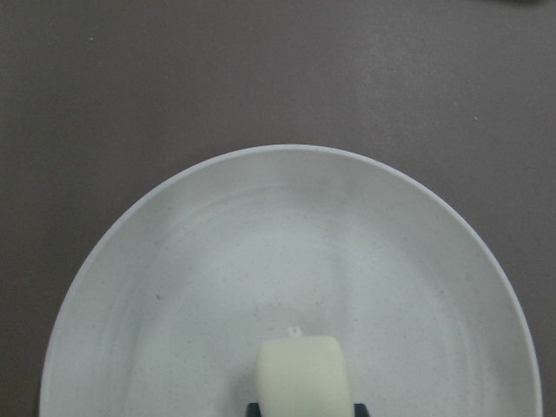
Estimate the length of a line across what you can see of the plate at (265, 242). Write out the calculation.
True size ≈ 18.2 cm
Opposite edges: (74, 281), (507, 281)
Apparent size = 507 - 74 = 433 px
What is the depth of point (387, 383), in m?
0.182
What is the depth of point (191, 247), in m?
0.183
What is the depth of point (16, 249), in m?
0.189
